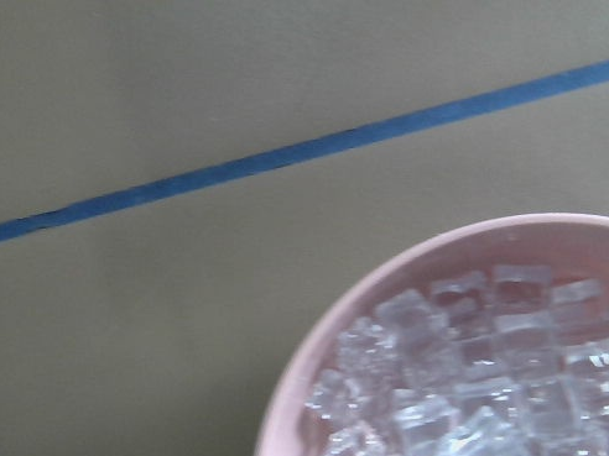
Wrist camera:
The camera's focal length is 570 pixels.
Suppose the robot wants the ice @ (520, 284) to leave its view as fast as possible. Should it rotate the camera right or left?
left
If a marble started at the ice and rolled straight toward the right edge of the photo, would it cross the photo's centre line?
no
